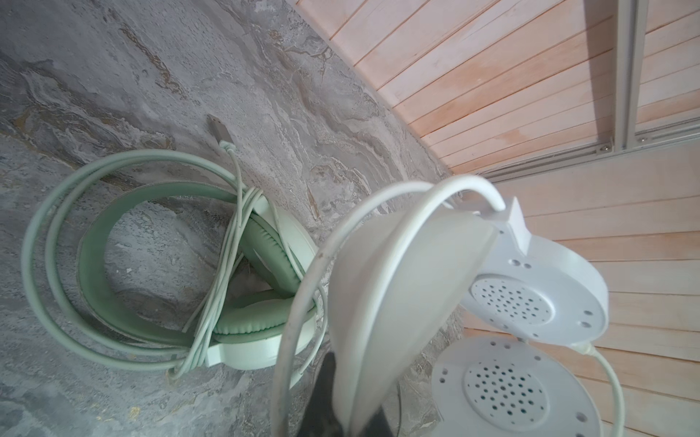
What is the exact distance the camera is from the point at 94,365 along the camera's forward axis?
0.20 meters

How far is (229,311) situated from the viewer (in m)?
0.22

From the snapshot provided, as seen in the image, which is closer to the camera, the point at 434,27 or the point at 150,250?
the point at 150,250

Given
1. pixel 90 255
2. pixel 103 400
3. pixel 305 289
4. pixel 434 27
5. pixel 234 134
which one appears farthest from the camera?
pixel 434 27

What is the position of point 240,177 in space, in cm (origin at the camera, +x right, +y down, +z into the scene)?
(-10.0, -4.3, 23.8)

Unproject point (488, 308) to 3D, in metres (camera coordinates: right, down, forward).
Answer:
(0.120, 0.064, 0.201)

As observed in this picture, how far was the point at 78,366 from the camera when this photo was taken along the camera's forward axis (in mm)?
195

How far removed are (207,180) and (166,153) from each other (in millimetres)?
52

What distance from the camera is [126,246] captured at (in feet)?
0.73

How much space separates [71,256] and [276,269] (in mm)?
164

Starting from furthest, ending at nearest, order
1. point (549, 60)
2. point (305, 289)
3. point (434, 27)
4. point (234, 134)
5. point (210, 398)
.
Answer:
1. point (549, 60)
2. point (434, 27)
3. point (234, 134)
4. point (210, 398)
5. point (305, 289)

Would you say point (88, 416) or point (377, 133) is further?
point (377, 133)

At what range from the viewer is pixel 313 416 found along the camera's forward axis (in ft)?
0.20

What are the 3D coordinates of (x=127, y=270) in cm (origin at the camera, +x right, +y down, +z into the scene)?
(-19.5, 3.8, 22.2)

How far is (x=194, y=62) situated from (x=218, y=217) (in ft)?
0.55

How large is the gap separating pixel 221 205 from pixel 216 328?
0.13 metres

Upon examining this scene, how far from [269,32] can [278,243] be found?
31.1cm

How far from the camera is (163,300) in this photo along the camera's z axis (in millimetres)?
236

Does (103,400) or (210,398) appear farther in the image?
(210,398)

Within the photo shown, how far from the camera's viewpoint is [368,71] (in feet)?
1.75

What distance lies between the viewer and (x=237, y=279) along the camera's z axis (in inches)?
11.20

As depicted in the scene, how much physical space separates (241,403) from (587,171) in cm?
91.1

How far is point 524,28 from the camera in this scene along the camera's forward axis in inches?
16.86
